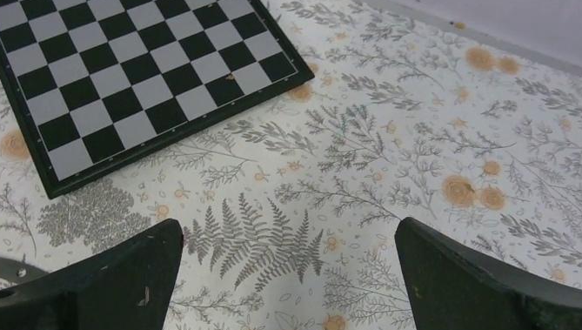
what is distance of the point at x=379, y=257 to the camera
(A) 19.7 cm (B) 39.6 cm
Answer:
(B) 39.6 cm
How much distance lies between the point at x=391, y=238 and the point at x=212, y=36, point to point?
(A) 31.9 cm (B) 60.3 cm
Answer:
(A) 31.9 cm
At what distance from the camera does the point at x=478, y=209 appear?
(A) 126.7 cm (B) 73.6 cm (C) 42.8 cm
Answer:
(C) 42.8 cm
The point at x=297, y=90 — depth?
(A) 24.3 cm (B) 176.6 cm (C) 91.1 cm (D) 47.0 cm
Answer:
(D) 47.0 cm
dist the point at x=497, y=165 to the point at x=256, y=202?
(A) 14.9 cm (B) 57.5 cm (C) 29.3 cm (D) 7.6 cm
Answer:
(C) 29.3 cm
